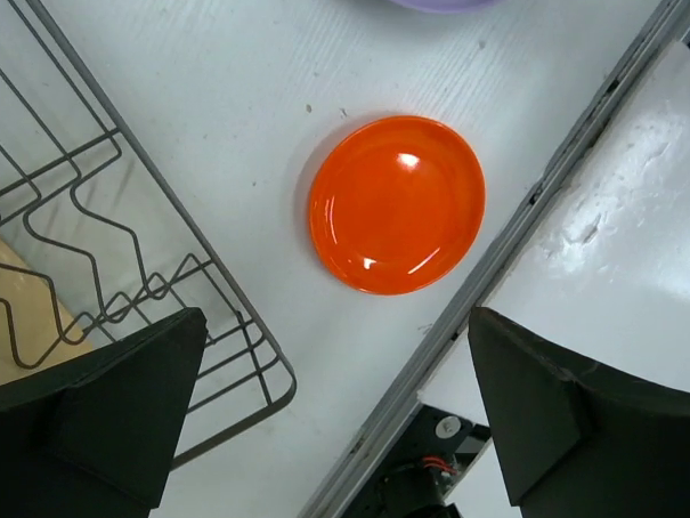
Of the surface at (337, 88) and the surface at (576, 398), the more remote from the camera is the surface at (337, 88).
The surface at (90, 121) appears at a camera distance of 303mm.
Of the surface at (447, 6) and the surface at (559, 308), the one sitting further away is the surface at (559, 308).
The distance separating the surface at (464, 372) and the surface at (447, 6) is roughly 340mm.
